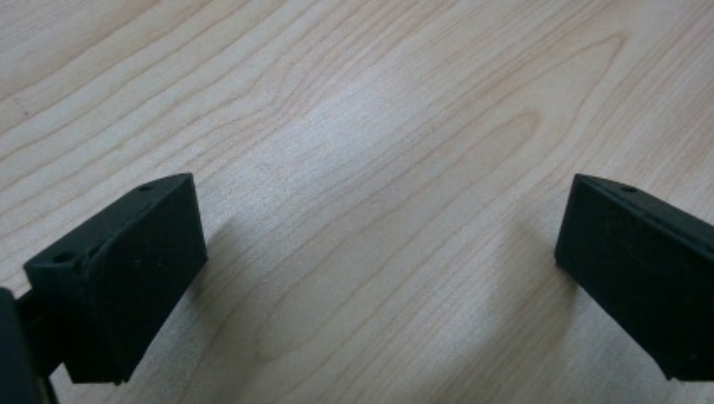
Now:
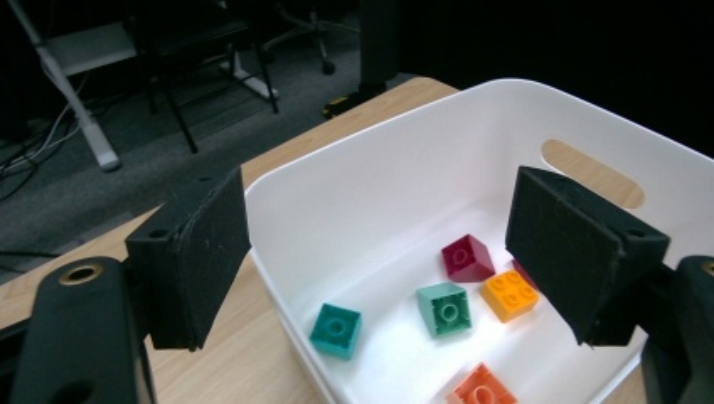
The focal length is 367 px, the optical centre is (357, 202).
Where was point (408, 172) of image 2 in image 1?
out of view
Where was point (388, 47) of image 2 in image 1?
out of view
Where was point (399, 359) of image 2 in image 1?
out of view
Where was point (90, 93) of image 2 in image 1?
out of view
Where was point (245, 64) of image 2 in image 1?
out of view
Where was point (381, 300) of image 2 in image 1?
out of view
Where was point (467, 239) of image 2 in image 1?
out of view
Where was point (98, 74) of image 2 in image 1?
out of view
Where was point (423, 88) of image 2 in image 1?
out of view
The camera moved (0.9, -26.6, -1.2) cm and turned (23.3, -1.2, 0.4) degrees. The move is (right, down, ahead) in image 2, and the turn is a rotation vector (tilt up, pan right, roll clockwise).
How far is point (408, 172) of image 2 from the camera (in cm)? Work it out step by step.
In image 1: out of view, so can't triangulate
Depth ≈ 29.9 cm
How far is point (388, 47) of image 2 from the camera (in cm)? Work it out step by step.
In image 1: out of view, so can't triangulate
Depth ≈ 152.9 cm
